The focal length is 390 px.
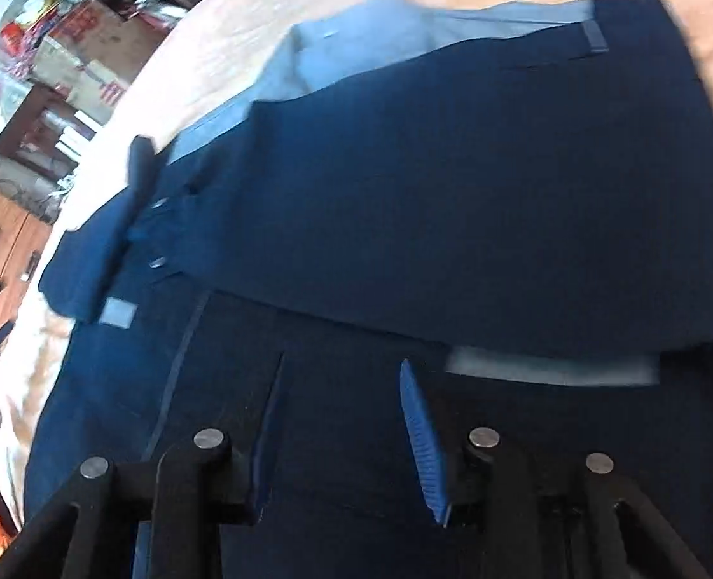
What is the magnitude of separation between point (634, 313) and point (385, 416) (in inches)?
3.81

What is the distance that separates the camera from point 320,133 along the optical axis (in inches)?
9.64

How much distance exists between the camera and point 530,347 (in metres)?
0.122

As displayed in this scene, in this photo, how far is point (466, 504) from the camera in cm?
6.4

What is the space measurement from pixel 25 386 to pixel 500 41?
0.769m

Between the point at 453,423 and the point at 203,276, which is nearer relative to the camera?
the point at 453,423

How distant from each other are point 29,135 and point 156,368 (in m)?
1.820

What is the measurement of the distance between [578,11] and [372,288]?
0.246 meters

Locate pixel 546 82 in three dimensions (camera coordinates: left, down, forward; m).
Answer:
(-0.101, -0.107, 0.166)

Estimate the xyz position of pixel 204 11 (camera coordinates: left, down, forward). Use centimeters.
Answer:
(43.4, -79.9, 85.7)

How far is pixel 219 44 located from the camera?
578mm

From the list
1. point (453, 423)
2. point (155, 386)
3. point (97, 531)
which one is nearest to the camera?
point (97, 531)

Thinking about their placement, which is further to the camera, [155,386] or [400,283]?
[155,386]

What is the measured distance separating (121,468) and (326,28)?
40.7 cm

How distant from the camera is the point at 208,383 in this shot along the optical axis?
216 millimetres

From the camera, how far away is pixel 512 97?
0.564ft

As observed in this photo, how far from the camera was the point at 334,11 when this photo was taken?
0.381 m

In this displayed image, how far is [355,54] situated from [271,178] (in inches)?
5.27

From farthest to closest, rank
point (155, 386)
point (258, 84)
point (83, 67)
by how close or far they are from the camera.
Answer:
point (83, 67) → point (258, 84) → point (155, 386)

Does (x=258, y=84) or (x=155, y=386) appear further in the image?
(x=258, y=84)

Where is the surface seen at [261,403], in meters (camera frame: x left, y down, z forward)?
(0.023, 0.028, 0.091)

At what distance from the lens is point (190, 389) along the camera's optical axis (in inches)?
8.80

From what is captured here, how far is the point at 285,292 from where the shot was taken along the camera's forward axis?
7.79 inches
